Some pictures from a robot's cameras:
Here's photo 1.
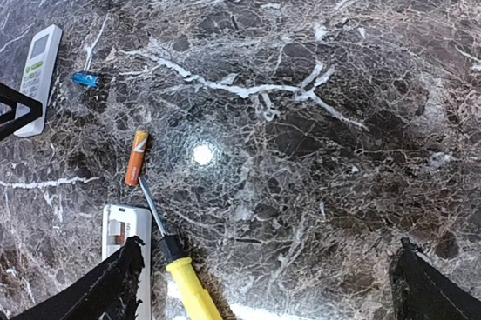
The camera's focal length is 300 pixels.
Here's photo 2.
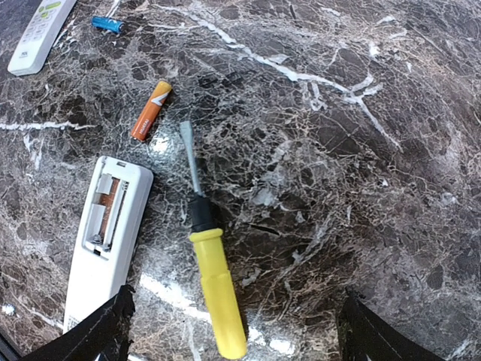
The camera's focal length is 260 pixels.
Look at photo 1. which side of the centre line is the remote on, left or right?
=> left
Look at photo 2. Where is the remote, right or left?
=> left
